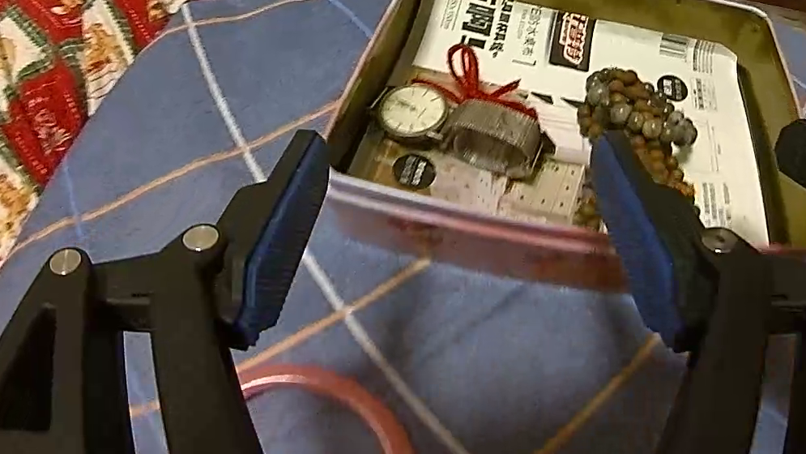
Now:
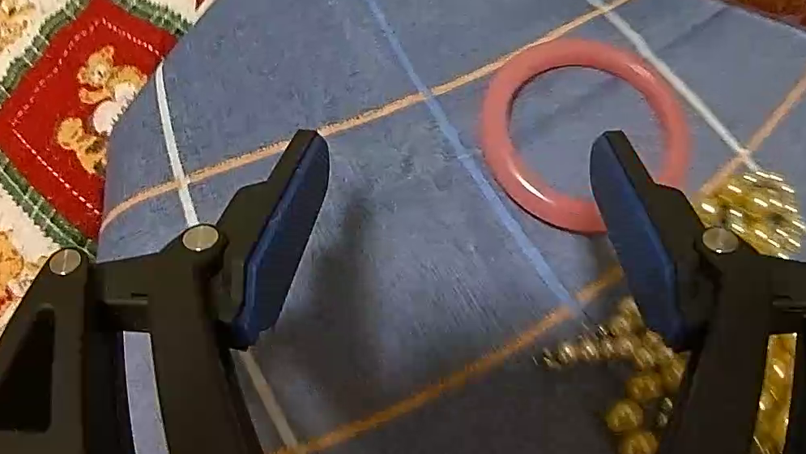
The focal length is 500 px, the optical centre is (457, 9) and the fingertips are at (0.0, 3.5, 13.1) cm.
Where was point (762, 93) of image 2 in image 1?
[545, 408]
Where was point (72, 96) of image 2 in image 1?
out of view
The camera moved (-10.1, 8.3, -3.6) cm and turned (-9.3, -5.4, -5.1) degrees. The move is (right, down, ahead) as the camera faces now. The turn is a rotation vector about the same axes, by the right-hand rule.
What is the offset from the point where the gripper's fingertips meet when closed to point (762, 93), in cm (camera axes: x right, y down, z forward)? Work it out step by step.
In image 1: (545, 408)
Lens distortion: too large to triangulate
Depth ≈ 18.6 cm
Right of the camera ≈ 13.3 cm
Down from the camera ≈ 3.7 cm
From the fingertips = (right, down, depth) - fingertips = (13.3, 3.7, 18.6) - (0.0, 3.5, 13.1) = (13.3, 0.2, 5.5) cm
Between the fingers? no
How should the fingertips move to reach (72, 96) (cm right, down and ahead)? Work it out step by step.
In image 1: out of view, so can't triangulate
Depth ≈ 16.5 cm
Right of the camera ≈ -16.5 cm
Down from the camera ≈ 3.8 cm
From the fingertips = (right, down, depth) - fingertips = (-16.5, 3.8, 16.5) - (0.0, 3.5, 13.1) = (-16.5, 0.3, 3.4) cm
Between the fingers? no
